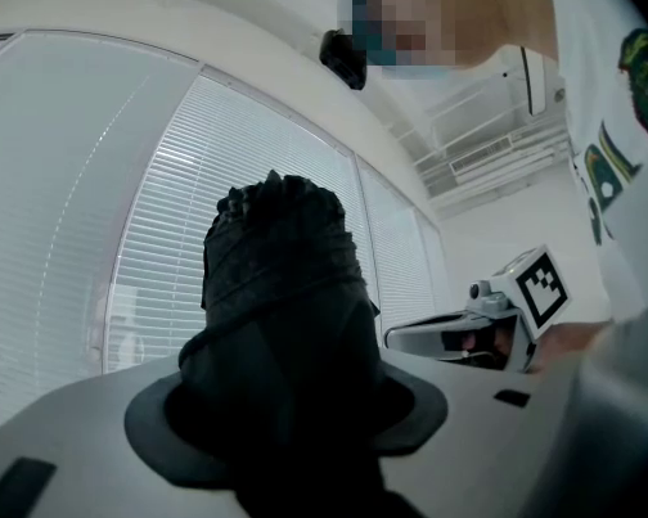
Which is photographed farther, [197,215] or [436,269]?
[436,269]

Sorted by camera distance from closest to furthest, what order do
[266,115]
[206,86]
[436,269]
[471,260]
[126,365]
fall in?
[126,365] < [206,86] < [266,115] < [436,269] < [471,260]

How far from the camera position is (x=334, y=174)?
1079mm

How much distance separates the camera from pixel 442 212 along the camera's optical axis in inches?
119.32

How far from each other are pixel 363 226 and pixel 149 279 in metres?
1.028

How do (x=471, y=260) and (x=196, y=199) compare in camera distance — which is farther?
(x=471, y=260)

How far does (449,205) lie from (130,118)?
12.381 feet

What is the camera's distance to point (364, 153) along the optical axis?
146.9 cm

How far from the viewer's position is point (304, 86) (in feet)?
3.676

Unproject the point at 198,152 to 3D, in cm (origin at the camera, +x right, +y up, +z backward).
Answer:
(-41.3, 36.9, -52.1)

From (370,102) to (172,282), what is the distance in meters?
2.704

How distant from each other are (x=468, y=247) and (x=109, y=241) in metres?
3.619

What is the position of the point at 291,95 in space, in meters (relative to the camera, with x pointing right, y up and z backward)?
(-0.166, 1.010, -0.973)

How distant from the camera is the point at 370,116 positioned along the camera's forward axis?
204.2 centimetres

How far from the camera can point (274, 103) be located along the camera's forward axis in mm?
858

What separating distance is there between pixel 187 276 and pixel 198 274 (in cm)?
3.3

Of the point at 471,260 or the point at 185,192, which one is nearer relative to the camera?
the point at 185,192

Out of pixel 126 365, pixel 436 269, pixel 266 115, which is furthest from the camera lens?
pixel 436 269

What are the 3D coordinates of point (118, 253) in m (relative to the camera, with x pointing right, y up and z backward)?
(-0.482, 0.012, -0.309)

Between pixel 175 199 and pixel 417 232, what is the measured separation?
1987mm

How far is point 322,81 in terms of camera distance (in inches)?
54.45

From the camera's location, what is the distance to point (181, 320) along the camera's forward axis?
0.393 meters

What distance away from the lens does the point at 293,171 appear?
2.757 feet
